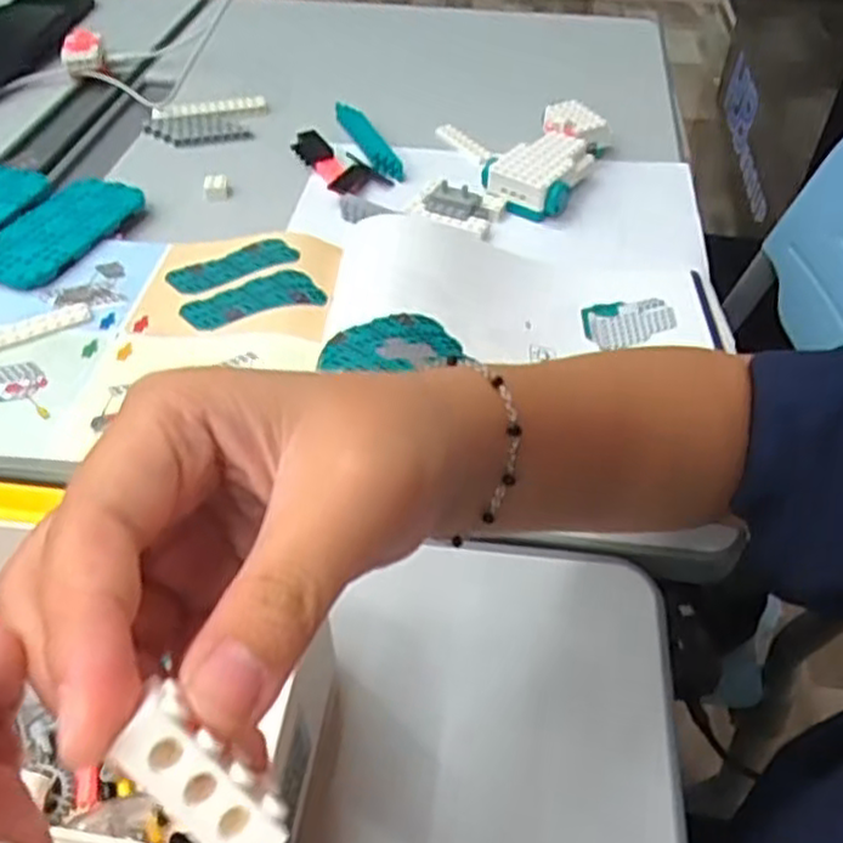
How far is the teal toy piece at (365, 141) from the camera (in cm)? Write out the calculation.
Edge pixels: (338, 101), (400, 182)
True span ≈ 8.3 cm
Span in pixels = √((400 − 338)² + (182 − 101)²) = 102 px
Focal length ≈ 780 px
Distance from the camera = focal length × true span ÷ span in pixels = 780 × 8.3 ÷ 102 = 63.5 cm
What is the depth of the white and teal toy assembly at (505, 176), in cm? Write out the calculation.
Edge pixels: (423, 212), (607, 122)
True span ≈ 15.5 cm
Span in pixels = √((607 − 423)² + (212 − 122)²) = 205 px
Distance from the camera = focal length × true span ÷ span in pixels = 780 × 15.5 ÷ 205 = 59.0 cm
